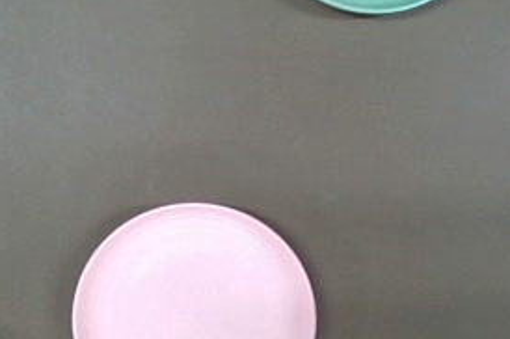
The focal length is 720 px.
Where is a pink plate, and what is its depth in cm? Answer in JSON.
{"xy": [194, 311], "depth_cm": 61.5}
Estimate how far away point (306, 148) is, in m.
0.603
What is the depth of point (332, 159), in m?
0.605
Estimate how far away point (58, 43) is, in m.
0.583
